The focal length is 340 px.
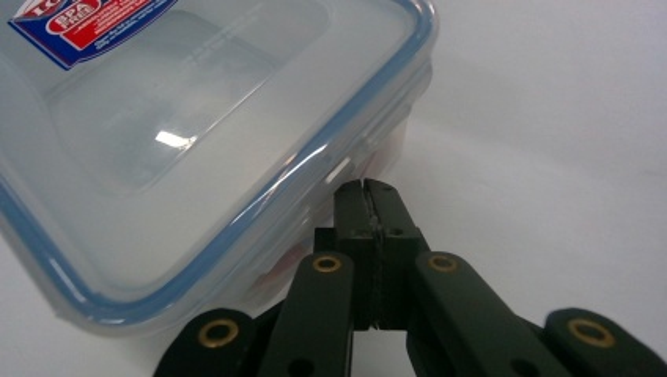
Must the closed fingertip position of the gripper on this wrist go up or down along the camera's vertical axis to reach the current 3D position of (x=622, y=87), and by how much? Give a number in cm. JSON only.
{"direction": "up", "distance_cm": 5.6}

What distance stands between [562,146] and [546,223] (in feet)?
0.131

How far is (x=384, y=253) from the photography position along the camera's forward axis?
0.074 m

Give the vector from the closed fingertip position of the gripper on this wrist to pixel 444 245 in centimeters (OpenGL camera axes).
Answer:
(3.6, -1.7, -2.6)

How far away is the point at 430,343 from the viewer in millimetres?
64

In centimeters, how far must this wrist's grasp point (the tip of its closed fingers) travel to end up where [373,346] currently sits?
5.4

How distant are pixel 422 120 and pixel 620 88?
9.7 cm

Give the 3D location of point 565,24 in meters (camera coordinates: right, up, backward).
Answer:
(0.127, 0.090, -0.186)

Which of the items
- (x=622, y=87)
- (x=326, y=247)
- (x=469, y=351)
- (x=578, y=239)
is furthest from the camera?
(x=622, y=87)

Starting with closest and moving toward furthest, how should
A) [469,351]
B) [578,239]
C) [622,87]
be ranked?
[469,351]
[578,239]
[622,87]

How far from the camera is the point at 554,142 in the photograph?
155 millimetres

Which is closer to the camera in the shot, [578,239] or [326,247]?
[326,247]

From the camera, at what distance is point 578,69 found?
0.564 ft

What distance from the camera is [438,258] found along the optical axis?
2.83 inches

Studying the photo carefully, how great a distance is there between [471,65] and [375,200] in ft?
0.415

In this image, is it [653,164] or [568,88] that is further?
[568,88]

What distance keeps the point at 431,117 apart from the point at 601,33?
4.18 inches

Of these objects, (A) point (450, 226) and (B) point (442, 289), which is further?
(A) point (450, 226)

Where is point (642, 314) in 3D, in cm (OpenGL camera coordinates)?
(11.0, -4.5, -12.1)

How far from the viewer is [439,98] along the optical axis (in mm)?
172

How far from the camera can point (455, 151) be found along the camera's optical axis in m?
0.158

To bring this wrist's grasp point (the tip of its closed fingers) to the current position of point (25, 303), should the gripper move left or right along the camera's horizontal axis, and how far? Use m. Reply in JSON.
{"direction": "left", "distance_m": 0.141}

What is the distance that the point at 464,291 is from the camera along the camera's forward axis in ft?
0.202

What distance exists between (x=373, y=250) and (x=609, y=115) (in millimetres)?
154

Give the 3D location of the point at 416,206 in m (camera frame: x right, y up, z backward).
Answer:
(0.036, -0.008, -0.148)

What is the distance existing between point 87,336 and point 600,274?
20.2 centimetres

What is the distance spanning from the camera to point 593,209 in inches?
5.48
